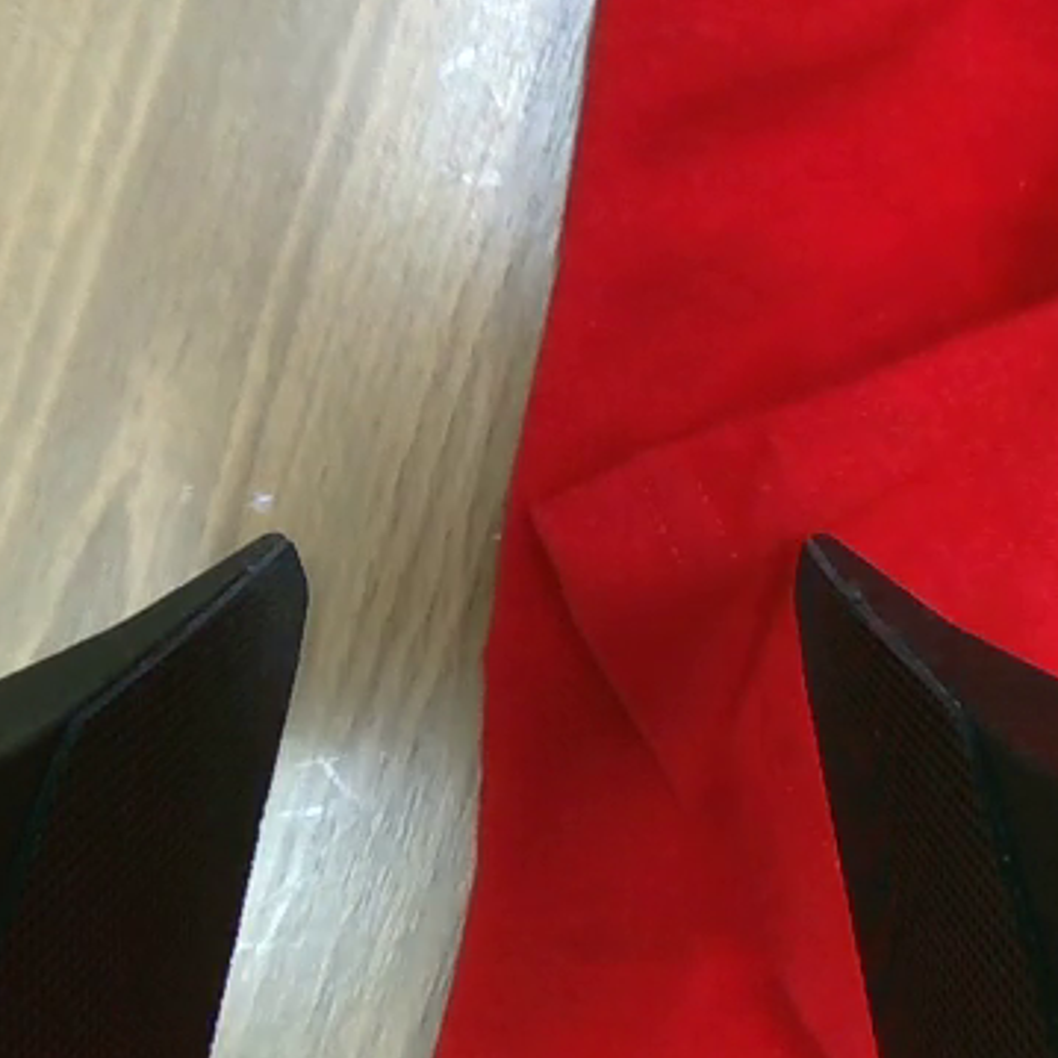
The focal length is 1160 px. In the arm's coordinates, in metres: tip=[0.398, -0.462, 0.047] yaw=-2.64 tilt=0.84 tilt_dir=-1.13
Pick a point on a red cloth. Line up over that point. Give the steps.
Red cloth: at (1044, 228)
Where the gripper would land: (541, 555)
Gap right in the image ~ 0.068 m
Gap up in the image ~ 0.043 m
Image right, in the arm's axes = (cos(yaw), sin(yaw)) = (cos(-2.64), sin(-2.64)) = (-0.877, -0.481)
Image up, in the arm's axes = (-sin(yaw), cos(yaw)) = (0.481, -0.877)
Move = gap right * image right + gap up * image up = 0.068 * (-0.877, -0.481) + 0.043 * (0.481, -0.877) = (-0.039, -0.070) m
New position = tip + move = (0.398, -0.462) + (-0.039, -0.070) = (0.359, -0.532) m
Length of the move = sqrt((-0.039)**2 + (-0.070)**2) = 0.080 m
Lined up to begin with (within 0.02 m)? 0.080 >= 0.02, so no
